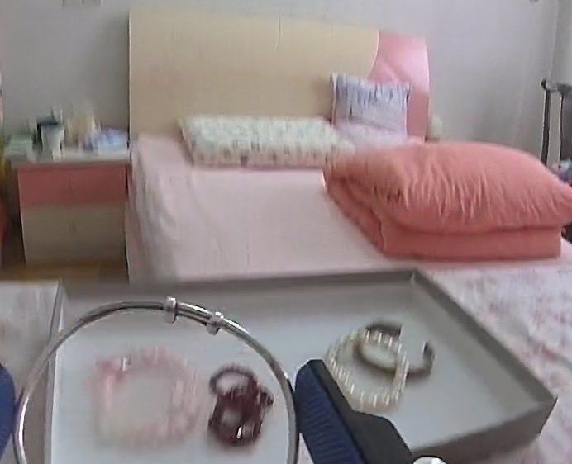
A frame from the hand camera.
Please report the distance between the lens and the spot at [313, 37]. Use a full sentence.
The distance between the lens and the spot at [313, 37] is 2.26 metres.
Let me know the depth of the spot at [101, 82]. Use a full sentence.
Measured from the camera, the spot at [101, 82] is 2.07 metres away.
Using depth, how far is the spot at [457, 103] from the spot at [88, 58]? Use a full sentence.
The distance of the spot at [457, 103] from the spot at [88, 58] is about 1.97 metres.
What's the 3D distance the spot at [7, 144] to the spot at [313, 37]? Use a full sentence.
A straight line from the spot at [7, 144] to the spot at [313, 37] would be 1.48 metres long.
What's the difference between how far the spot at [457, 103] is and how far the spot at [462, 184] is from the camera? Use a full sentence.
The distance from the camera to the spot at [457, 103] minus the distance to the spot at [462, 184] comes out to 1.40 metres.
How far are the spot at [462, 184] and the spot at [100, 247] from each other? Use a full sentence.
The spot at [462, 184] and the spot at [100, 247] are 1.41 metres apart.
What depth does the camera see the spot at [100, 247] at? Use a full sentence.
The spot at [100, 247] sits 1.98 metres from the camera.
